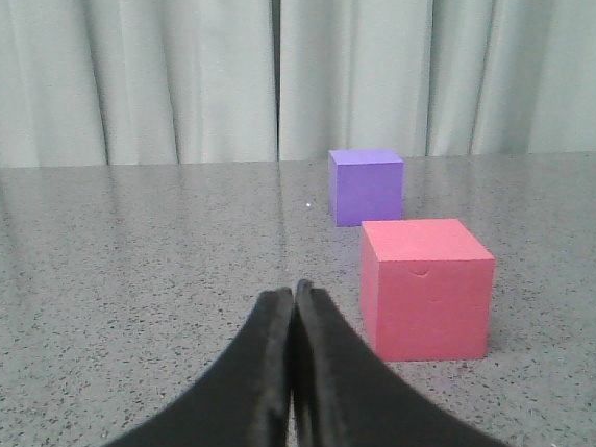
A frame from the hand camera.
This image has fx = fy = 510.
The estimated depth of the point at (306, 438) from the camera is 91 mm.
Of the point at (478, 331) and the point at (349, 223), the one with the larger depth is the point at (349, 223).
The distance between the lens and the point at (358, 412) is 69 mm.
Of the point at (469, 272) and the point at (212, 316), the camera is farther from the point at (212, 316).
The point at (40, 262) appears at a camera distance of 410 mm.
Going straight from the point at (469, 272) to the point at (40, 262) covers 328 mm.
